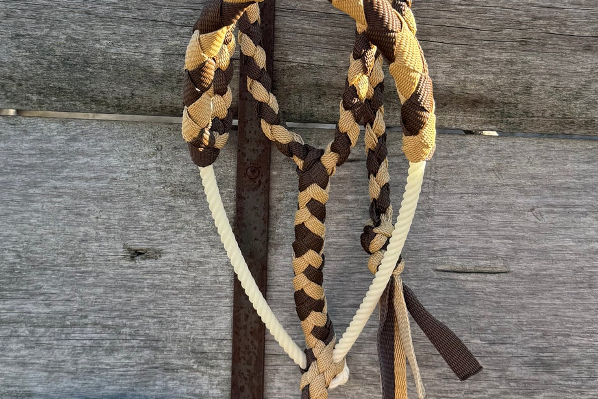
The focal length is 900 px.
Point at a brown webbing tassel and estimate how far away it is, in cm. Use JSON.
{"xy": [442, 338], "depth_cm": 72.3}
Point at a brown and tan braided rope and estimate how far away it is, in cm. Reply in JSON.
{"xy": [205, 130], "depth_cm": 70.1}
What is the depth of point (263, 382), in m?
0.784
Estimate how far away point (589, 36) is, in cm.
80.7
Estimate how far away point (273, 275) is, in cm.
79.5
